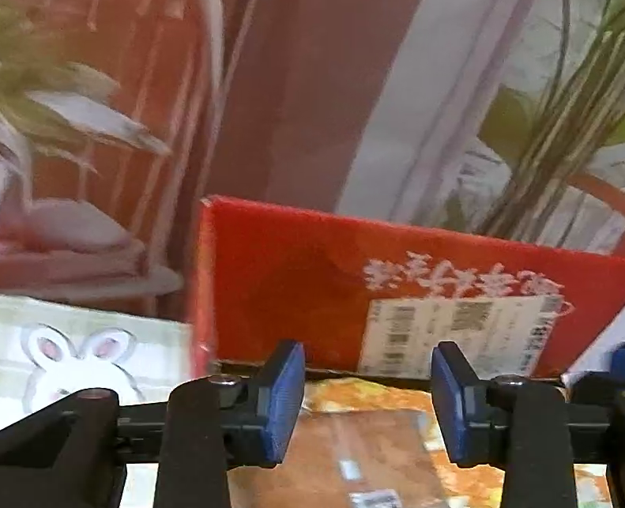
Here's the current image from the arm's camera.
Q1. Need to know the nearer one: the surface at (36, 38) or the surface at (497, 391).
(1) the surface at (36, 38)
(2) the surface at (497, 391)
A1. (2)

Q2. Say how far the surface at (75, 0) is from the surface at (123, 144).
(1) 5.0 cm
(2) 10.8 cm
A2. (2)

Q3. Who's closer to the camera, the surface at (326, 397) or the surface at (62, 419)?
(1) the surface at (62, 419)
(2) the surface at (326, 397)
A3. (1)

Q4. How far off is the surface at (75, 0) from whoever took this picture?
(1) 32.5 cm
(2) 71.0 cm
A4. (1)

Q5. What distance separates the surface at (123, 144) from the camera?
(1) 38.9 cm
(2) 22.2 cm
A5. (1)

Q6. If I'm looking through this camera, how far away is the surface at (332, 252)?
(1) 19.1 cm
(2) 30.5 cm
A6. (2)

